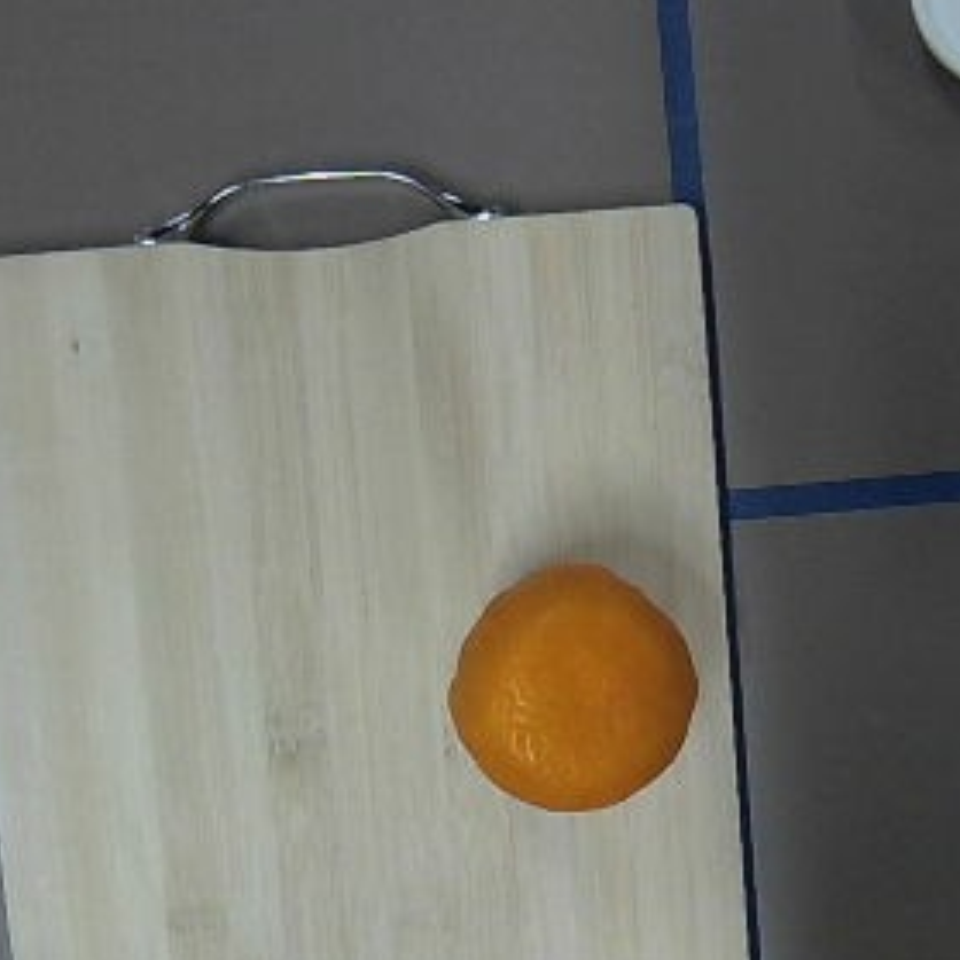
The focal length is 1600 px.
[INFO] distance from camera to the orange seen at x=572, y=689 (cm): 45
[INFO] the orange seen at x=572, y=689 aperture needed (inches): 3
